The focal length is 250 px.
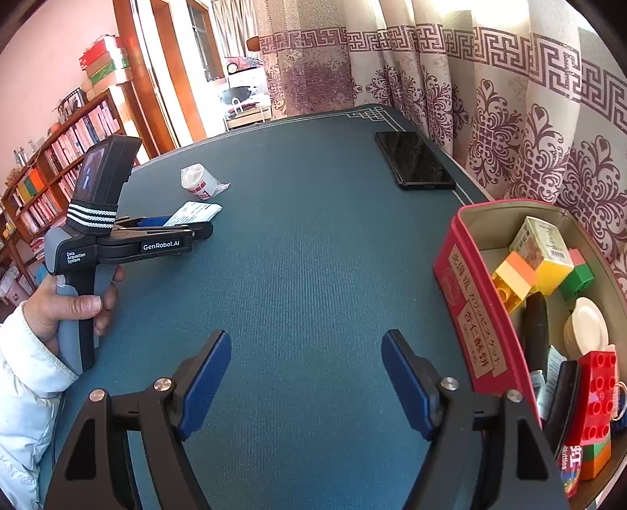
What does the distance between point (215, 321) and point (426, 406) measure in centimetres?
17.7

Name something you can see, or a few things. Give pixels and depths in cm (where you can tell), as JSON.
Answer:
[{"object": "black phone", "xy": [414, 166], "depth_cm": 29.7}, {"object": "red tin", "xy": [473, 300], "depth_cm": 13.4}, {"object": "curtain", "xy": [513, 125]}, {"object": "white sleeve", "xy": [14, 397]}]

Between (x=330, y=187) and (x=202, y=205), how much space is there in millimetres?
162

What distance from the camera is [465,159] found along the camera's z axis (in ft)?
1.00

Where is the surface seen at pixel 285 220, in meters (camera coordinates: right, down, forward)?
(-0.029, -0.036, 0.264)

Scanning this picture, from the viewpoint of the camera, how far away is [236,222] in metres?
0.28

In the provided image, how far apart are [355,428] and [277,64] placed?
0.64 m

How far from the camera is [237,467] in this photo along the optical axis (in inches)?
4.46

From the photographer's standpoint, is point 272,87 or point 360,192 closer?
point 360,192

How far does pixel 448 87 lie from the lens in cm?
26.5

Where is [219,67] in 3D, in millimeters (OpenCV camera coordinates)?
(-1566, -3252, 3166)

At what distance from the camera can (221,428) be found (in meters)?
0.13

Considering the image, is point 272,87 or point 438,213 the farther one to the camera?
point 272,87

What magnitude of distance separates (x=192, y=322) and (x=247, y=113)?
3308mm

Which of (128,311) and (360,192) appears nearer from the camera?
(128,311)

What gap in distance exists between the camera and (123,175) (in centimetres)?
14.6

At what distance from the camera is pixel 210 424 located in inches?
5.31

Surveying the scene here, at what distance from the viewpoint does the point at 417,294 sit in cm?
18.6
